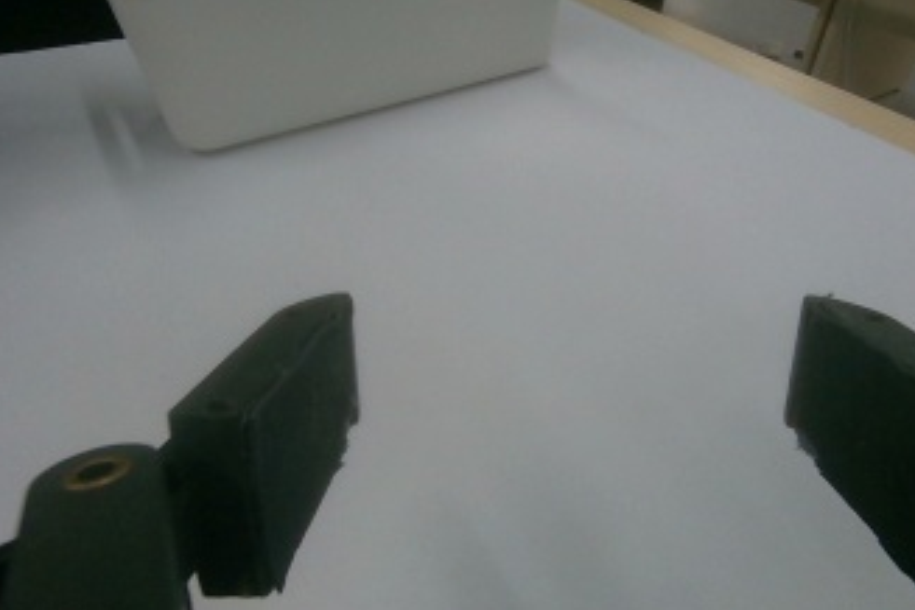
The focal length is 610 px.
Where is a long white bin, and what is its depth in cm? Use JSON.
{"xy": [284, 40], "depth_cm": 33.0}
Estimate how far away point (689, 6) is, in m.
2.492
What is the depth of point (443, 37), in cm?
38.1
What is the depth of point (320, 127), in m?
0.376
